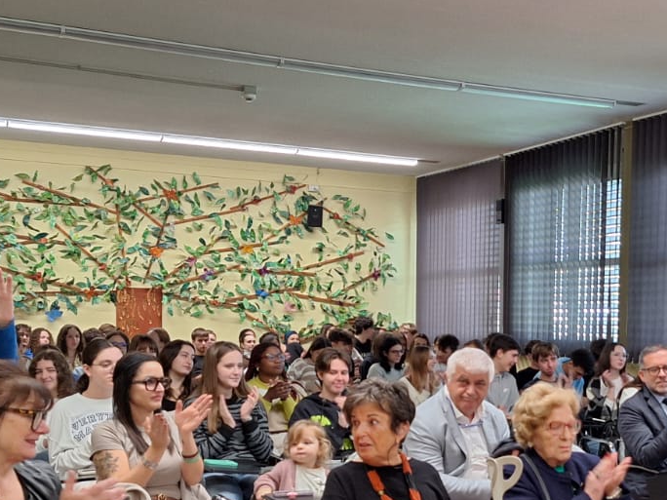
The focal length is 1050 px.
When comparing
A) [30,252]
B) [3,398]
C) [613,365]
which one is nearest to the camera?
[3,398]

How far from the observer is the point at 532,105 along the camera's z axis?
9.23 m

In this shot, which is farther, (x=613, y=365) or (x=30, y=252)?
(x=30, y=252)

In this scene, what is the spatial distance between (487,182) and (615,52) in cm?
511

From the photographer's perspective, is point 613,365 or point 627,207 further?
point 627,207

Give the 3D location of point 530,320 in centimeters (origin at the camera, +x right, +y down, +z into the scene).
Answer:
(217, 76, 1138)

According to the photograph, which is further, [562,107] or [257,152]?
[257,152]

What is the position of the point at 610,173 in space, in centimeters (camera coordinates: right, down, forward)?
(269, -75, 1005)

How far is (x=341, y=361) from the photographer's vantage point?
5.61 meters

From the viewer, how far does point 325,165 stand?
42.6 ft

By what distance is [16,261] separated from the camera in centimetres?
1190

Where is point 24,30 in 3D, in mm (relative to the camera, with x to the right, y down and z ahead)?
(-1922, -1362, 7247)

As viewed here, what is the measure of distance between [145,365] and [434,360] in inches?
230

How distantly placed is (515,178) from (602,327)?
2337mm

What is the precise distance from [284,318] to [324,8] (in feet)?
22.1

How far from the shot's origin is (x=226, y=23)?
6978 millimetres

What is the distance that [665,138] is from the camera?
9.23 metres

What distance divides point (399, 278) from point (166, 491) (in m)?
9.72

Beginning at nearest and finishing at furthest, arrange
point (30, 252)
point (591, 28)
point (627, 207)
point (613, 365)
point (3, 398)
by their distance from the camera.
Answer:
point (3, 398) → point (591, 28) → point (613, 365) → point (627, 207) → point (30, 252)

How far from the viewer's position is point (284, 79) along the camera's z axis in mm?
8515

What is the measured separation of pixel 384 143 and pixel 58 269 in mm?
3809

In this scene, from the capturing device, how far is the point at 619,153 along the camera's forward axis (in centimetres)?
993

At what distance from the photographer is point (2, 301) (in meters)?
3.00
